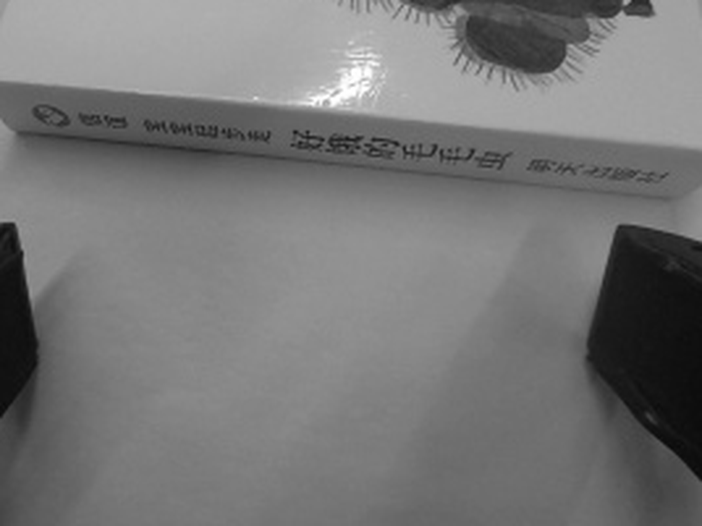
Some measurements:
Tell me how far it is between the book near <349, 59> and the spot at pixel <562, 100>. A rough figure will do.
0.04m
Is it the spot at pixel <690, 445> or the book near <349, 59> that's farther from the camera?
the book near <349, 59>
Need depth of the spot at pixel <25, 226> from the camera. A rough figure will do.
0.10m
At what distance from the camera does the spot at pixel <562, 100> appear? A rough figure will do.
0.11m
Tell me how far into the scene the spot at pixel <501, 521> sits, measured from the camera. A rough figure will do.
0.09m
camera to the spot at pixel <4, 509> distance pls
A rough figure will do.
0.08m
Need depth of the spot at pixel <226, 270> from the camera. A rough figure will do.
0.10m
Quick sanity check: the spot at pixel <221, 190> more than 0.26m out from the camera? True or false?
false
